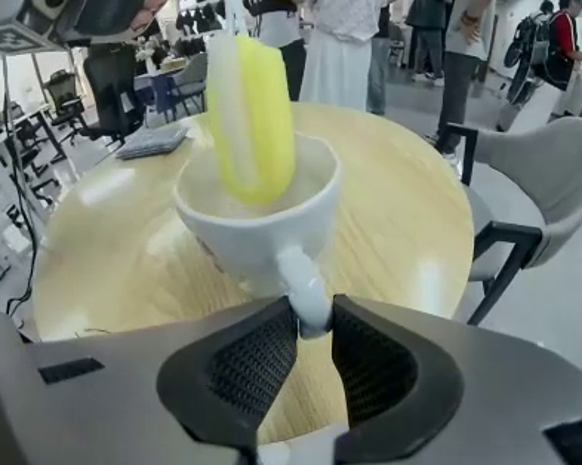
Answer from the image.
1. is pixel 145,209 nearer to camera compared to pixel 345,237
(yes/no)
no
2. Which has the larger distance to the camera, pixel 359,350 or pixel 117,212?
pixel 117,212
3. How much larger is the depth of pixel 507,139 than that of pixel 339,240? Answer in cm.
26.3 centimeters
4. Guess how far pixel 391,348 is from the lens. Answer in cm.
7.1 centimeters
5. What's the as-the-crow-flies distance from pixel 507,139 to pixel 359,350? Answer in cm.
80.1 centimeters
